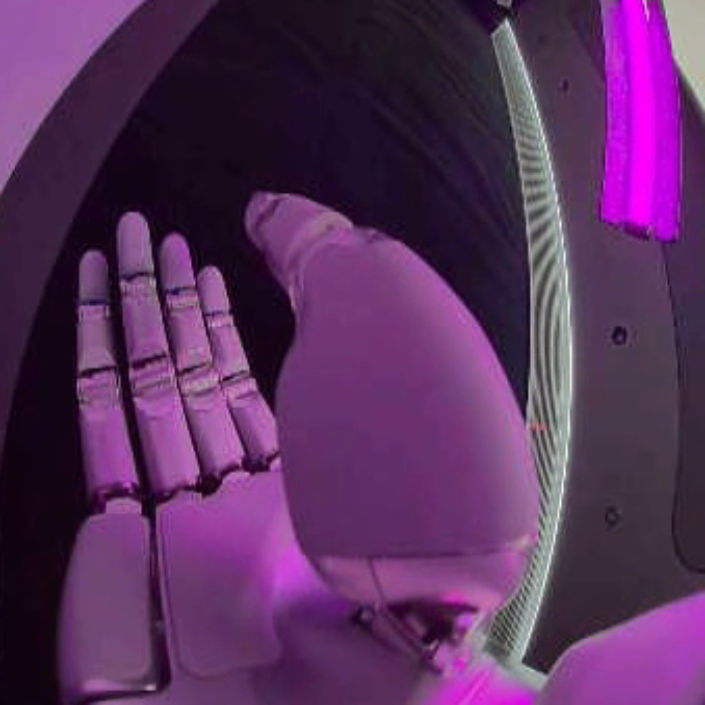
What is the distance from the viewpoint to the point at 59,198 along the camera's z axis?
142 mm

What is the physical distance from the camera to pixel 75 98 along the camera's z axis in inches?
4.21

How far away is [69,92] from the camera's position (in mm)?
96

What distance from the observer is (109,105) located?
0.518 ft
